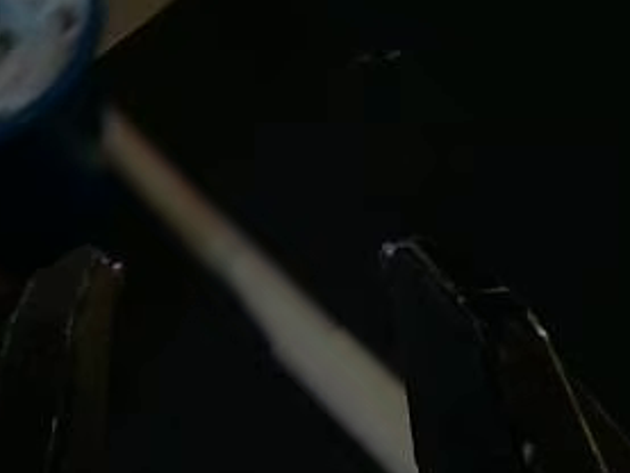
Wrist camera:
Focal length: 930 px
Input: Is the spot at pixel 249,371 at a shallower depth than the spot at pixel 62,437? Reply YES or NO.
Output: NO
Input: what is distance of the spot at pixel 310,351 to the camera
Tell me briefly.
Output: The camera sees the spot at pixel 310,351 at a depth of 91.1 cm.
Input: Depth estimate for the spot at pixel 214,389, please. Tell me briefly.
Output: Looking through the camera, the spot at pixel 214,389 is about 90.4 cm away.
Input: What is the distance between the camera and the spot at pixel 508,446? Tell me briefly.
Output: The spot at pixel 508,446 appears at a camera distance of 7.8 cm.
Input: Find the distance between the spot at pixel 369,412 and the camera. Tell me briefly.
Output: The z-distance from the camera to the spot at pixel 369,412 is 87.9 cm.
